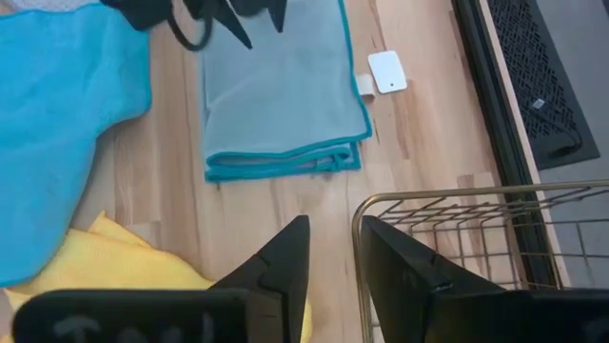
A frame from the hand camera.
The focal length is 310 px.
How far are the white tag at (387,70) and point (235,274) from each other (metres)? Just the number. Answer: 0.336
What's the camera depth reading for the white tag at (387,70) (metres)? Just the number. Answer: 0.351
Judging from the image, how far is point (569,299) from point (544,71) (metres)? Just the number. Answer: 0.841
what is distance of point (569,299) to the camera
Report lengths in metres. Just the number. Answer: 0.035
